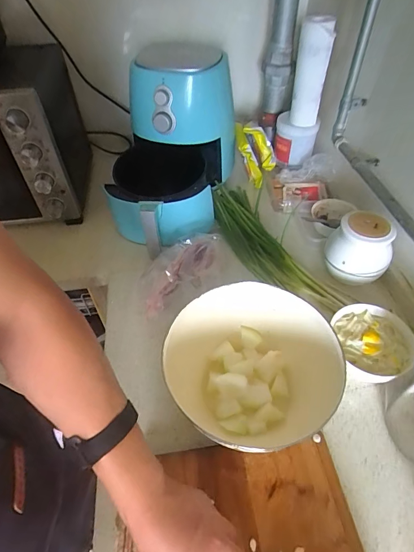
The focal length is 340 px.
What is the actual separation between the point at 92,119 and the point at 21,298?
98.0cm

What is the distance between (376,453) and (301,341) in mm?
194

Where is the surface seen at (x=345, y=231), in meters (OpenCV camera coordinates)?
(0.276, -0.090, 0.674)

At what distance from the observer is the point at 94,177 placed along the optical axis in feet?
3.678

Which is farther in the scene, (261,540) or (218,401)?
(218,401)

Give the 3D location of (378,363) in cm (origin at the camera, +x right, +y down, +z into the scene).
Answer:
(27.8, 14.2, 54.9)

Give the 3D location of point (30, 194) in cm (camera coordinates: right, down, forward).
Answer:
(-41.5, -19.1, 79.4)

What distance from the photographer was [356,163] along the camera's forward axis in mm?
730

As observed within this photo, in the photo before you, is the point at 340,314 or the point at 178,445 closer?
the point at 178,445

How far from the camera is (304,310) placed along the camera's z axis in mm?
548

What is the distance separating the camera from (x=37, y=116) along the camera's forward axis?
0.668 metres

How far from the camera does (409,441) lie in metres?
0.493

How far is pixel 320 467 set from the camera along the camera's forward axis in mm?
484

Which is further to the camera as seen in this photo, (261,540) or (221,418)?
(221,418)

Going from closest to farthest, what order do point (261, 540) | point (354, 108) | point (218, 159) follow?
point (261, 540) → point (354, 108) → point (218, 159)

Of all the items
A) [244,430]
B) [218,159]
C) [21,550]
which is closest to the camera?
[21,550]

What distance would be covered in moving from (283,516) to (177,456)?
16.0 centimetres

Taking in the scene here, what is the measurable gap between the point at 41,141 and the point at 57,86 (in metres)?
0.391

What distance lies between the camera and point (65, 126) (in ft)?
3.511

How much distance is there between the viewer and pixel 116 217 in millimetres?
802

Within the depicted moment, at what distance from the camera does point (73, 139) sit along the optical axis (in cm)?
109.4

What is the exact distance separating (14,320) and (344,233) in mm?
596

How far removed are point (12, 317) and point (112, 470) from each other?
0.186m
